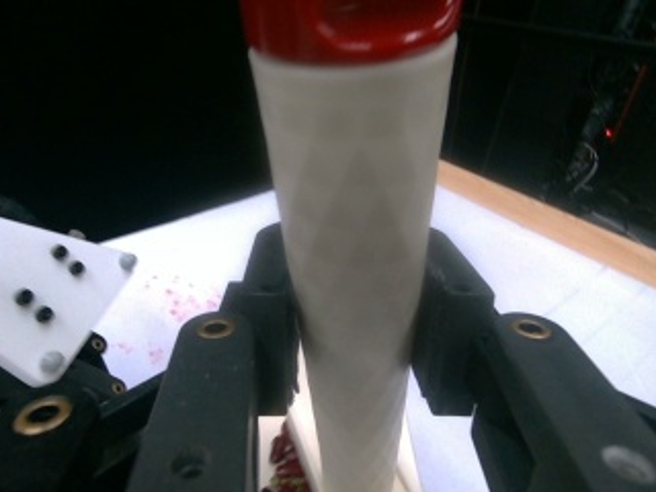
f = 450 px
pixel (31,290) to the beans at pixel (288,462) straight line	0.148 meters
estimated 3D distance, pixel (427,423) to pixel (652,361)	0.163 meters
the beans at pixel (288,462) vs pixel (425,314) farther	the beans at pixel (288,462)
